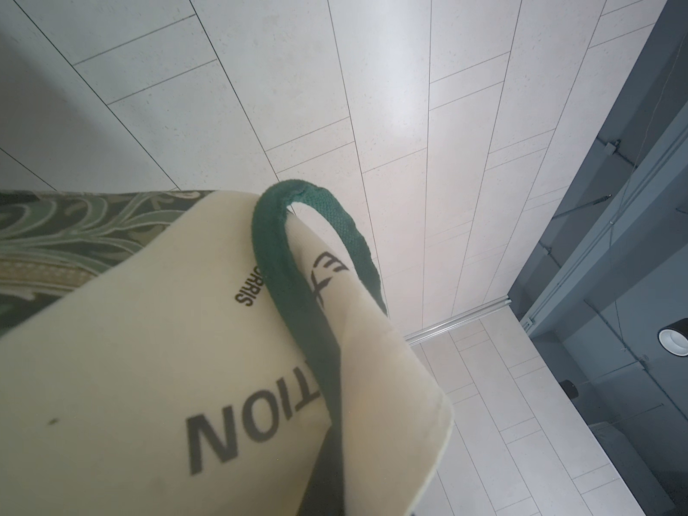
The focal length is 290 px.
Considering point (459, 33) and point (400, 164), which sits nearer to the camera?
point (459, 33)

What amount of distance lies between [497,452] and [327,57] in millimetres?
1090

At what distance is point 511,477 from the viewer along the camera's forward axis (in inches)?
33.20

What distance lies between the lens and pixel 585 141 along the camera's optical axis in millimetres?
592

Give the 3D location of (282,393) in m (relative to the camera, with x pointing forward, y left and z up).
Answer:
(0.103, 0.022, -0.046)

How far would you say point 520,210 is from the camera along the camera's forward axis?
708mm

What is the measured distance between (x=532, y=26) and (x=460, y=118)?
0.129 metres

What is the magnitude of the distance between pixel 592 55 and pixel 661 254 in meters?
1.661

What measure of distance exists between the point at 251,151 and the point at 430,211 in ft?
1.222

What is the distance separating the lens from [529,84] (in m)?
0.455

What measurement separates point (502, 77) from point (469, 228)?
0.333 meters

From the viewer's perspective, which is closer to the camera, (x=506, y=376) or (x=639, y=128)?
(x=506, y=376)

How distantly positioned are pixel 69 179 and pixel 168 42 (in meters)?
0.202

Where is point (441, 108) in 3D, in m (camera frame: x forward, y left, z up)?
(0.442, -0.149, 0.213)

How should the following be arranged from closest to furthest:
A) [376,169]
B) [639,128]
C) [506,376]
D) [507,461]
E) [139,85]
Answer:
[139,85], [376,169], [507,461], [506,376], [639,128]

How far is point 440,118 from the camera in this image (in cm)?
45.4

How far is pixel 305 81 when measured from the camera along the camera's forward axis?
36.4 centimetres

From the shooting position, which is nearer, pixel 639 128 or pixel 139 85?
pixel 139 85

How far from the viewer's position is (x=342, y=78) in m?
0.373

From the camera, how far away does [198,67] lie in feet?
1.067

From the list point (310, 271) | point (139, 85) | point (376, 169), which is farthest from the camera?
point (376, 169)

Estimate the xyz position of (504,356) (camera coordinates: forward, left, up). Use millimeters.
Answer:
(998, -574, -331)

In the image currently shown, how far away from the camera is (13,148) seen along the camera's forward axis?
12.91 inches
